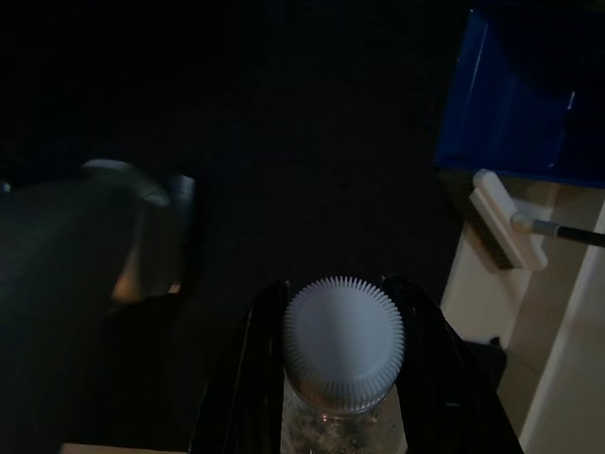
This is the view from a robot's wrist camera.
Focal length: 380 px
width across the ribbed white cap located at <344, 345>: 2.4 cm
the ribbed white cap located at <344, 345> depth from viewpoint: 7.6 cm
